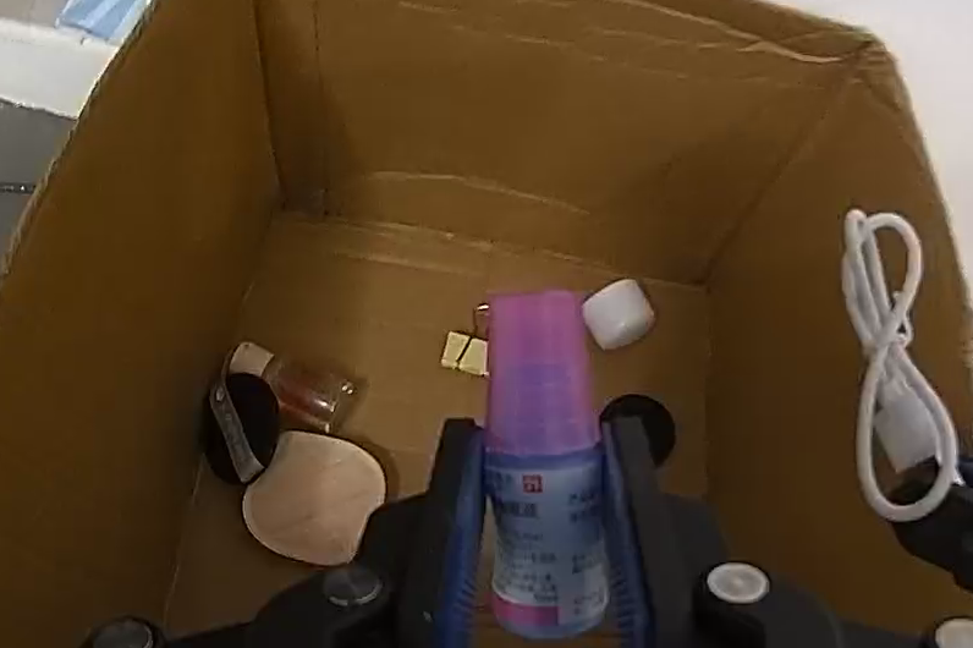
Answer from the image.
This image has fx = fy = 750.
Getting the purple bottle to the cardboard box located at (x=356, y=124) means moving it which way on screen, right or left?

left

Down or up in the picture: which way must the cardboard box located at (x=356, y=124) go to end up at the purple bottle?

down

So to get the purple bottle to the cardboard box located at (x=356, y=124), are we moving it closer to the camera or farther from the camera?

farther

